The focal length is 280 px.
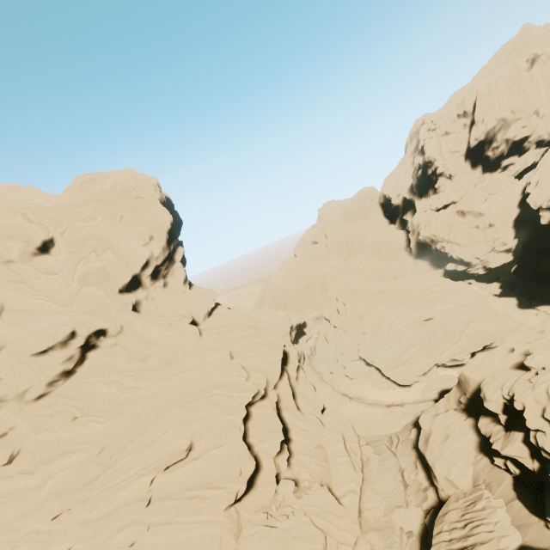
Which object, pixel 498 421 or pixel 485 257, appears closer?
pixel 498 421

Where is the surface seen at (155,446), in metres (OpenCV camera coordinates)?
(-9.06, 13.05, 20.94)

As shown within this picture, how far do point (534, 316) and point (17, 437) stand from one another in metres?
73.6

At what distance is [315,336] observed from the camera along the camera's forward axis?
65.9 m

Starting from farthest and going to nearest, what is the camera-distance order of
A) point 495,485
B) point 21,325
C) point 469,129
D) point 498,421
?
point 469,129 → point 21,325 → point 498,421 → point 495,485

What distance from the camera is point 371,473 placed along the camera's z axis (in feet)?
93.4

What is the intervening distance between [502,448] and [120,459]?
27.2m

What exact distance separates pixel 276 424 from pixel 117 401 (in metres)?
14.3

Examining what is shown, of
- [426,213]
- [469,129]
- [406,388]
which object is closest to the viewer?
[406,388]

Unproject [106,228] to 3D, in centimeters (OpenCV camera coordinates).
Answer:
(-1805, -503, 2955)

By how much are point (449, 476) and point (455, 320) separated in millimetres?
26732

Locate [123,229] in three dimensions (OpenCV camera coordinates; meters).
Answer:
(-16.71, -5.07, 30.30)

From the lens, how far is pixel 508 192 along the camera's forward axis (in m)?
55.2

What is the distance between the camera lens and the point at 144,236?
30969mm

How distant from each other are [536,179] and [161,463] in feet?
230

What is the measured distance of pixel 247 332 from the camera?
31.8 meters

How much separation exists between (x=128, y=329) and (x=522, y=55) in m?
91.1

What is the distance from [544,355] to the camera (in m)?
20.1

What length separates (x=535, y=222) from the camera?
50.1 metres

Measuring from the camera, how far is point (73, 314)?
25734 mm

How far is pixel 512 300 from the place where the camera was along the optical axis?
54.9 metres

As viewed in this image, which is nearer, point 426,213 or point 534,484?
point 534,484

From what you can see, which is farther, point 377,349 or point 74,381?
point 377,349
